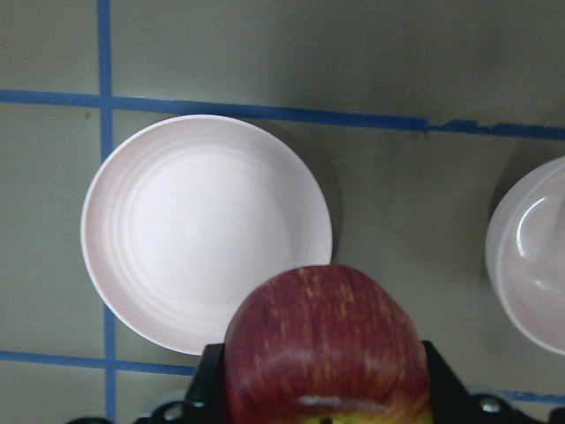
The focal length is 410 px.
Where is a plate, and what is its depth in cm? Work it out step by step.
Position in the image: (203, 207)
Edges: (100, 295), (293, 153)
Size in the image = sqrt((293 - 100)**2 + (295 - 153)**2) = 240 px
Real size ~ 19.9 cm
Depth = focal length * real size / size in the image = 410 * 19.9 / 240 = 34.0 cm
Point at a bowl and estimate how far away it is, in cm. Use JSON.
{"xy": [524, 249], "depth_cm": 34.6}
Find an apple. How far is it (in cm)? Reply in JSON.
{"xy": [322, 348], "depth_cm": 11.4}
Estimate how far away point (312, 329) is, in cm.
11.8
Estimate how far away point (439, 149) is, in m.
0.331
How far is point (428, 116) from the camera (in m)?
0.325
